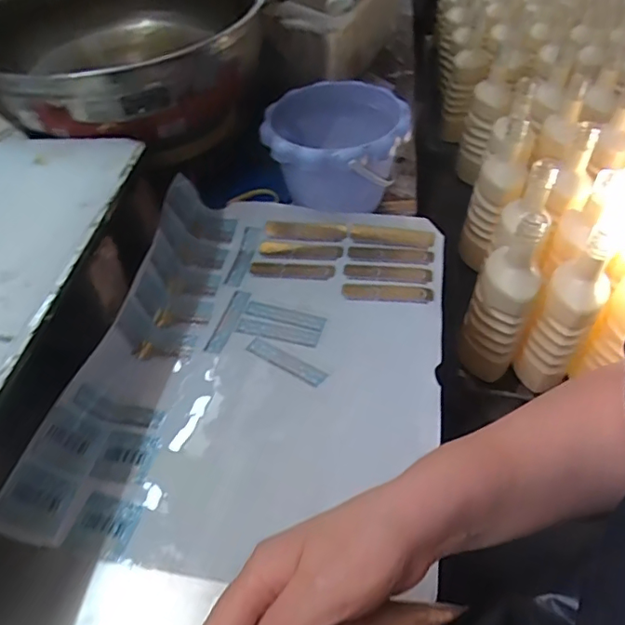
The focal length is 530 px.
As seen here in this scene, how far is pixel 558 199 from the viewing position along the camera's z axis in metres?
0.75

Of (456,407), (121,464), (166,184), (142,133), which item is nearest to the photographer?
(121,464)

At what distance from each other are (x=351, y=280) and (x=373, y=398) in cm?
14.1

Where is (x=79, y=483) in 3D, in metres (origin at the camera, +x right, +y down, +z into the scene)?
(-0.185, 0.136, 0.419)

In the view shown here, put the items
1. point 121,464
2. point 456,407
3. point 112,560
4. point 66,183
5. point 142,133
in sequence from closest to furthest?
point 112,560 < point 121,464 < point 66,183 < point 142,133 < point 456,407

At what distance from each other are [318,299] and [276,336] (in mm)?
60

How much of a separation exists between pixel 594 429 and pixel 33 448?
402mm

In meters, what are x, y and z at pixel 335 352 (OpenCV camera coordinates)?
(0.021, 0.037, 0.489)

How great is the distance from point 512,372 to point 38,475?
62.4 cm

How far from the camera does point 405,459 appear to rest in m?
0.44

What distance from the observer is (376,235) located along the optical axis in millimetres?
582

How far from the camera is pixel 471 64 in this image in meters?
1.16

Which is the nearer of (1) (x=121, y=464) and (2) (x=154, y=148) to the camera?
(1) (x=121, y=464)

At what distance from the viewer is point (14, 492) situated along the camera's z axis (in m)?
0.39

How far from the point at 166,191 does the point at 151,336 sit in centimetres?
16.3

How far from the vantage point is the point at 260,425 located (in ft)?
1.47

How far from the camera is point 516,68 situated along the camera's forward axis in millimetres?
1198

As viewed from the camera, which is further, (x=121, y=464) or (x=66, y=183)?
(x=66, y=183)

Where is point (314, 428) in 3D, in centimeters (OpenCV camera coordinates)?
(0.2, 9.9, 45.0)

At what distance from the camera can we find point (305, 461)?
442 mm

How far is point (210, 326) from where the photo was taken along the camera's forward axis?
524mm

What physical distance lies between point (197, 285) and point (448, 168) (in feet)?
2.97
